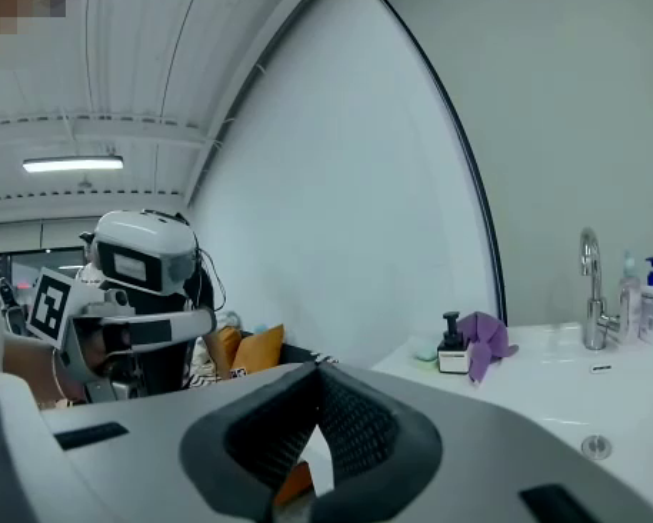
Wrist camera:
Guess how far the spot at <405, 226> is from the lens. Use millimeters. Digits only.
667
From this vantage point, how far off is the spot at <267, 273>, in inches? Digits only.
54
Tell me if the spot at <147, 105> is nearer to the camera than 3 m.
Yes
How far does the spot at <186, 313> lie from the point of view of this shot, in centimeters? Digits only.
17
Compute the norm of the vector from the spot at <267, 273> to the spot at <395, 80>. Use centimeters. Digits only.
122
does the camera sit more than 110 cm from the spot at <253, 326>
Yes
